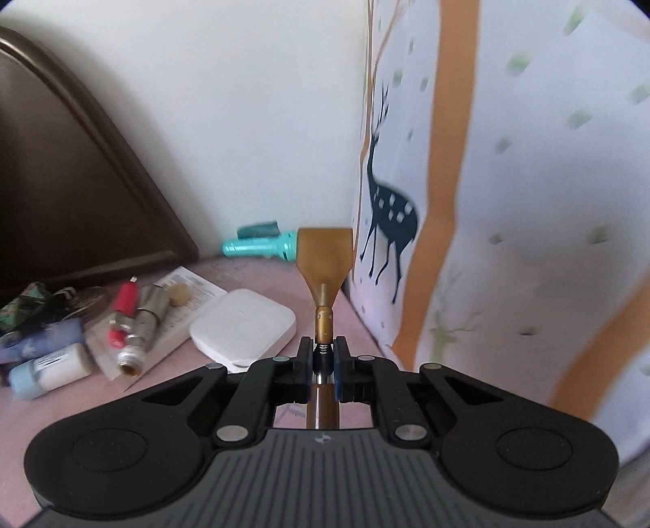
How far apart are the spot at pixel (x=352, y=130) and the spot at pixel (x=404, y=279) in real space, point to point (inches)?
9.2 inches
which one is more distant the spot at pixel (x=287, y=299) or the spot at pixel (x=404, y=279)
the spot at pixel (x=287, y=299)
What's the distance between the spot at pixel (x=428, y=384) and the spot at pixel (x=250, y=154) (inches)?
12.8 inches
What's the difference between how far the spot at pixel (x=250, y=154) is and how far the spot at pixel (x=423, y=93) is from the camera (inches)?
7.8 inches
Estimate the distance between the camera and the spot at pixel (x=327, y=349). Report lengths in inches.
4.9 inches
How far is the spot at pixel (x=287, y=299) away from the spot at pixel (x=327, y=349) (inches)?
7.7 inches
